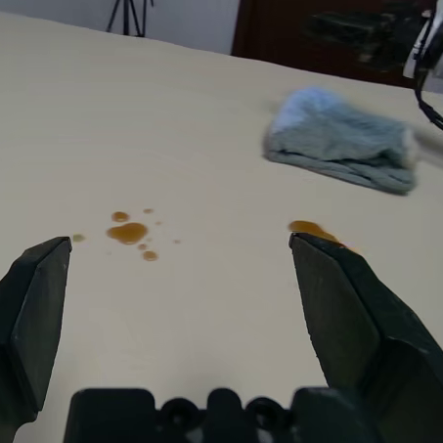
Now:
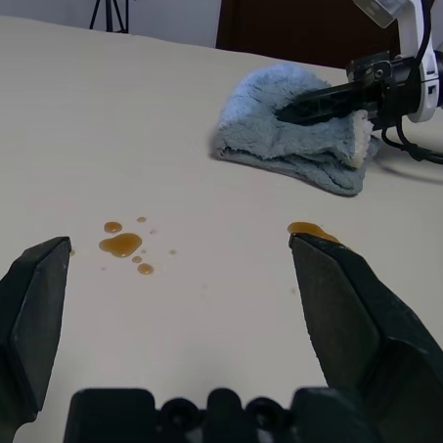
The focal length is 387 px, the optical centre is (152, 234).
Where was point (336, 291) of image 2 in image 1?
on the gripper
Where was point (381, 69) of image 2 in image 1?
moved
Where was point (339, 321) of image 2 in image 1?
on the gripper
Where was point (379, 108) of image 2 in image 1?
moved
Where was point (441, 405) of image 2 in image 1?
on the gripper
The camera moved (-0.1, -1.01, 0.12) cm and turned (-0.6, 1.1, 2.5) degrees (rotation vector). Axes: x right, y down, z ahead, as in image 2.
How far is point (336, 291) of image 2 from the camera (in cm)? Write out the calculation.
In image 1: it moves with the camera, so can't triangulate
Depth by eye: about 9.5 cm
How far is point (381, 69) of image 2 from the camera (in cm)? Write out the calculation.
In image 1: it moved, so can't triangulate
Depth by eye: about 33.9 cm
